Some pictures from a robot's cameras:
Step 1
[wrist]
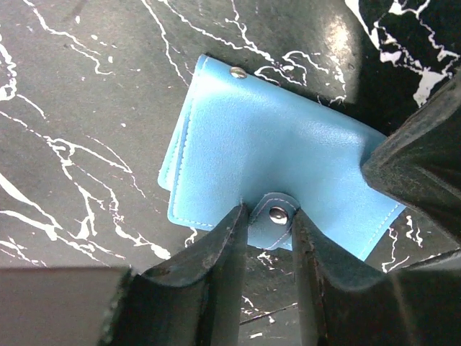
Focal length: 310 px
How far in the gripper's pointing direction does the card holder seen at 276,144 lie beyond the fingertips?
1.1 cm
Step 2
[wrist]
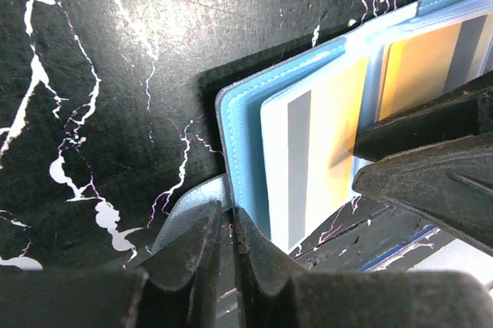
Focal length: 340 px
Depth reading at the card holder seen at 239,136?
12.7 cm
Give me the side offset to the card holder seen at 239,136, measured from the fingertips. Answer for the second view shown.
Right by 0.6 cm
